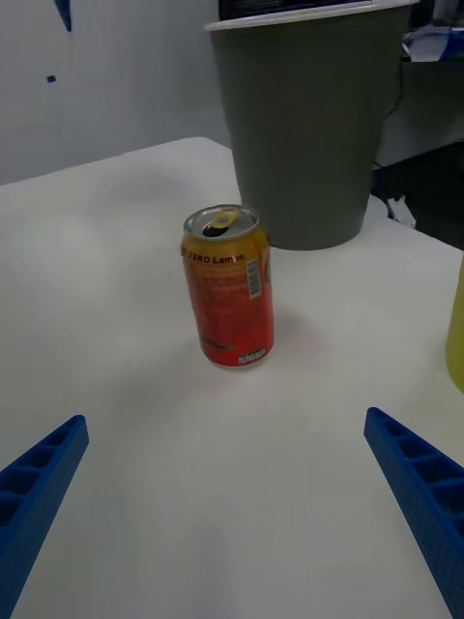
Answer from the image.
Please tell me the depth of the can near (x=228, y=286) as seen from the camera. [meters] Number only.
0.265

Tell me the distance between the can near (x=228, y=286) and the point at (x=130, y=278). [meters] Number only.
0.233

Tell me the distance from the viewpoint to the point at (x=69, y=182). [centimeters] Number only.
79.8

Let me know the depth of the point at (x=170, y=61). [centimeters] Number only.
159.0

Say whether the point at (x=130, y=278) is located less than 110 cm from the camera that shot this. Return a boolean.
true

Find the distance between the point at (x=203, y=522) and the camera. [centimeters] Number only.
22.8

